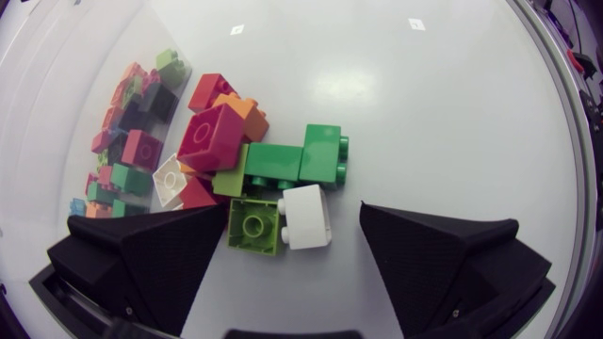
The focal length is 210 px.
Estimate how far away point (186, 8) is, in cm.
28.4
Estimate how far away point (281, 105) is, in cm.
16.3
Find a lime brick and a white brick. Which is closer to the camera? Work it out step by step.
Lime brick: pixel (255, 226), depth ≈ 12.5 cm
White brick: pixel (306, 217), depth ≈ 10.3 cm
Comparison: 10.3 < 12.5
Closer: white brick
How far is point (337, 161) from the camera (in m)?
0.110
